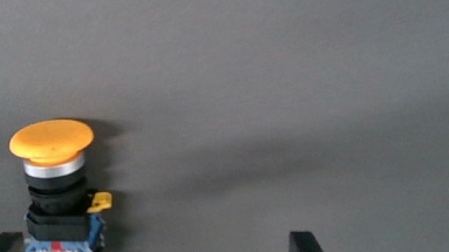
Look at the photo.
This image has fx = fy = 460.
Question: At what distance from the camera does the yellow button near (53, 142) appear, in inches? Round it.
Answer: 8 inches

